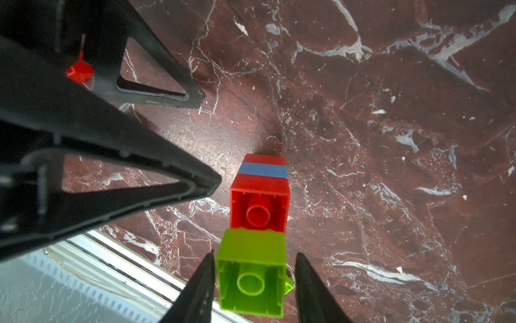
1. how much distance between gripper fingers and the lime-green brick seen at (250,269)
0.011 m
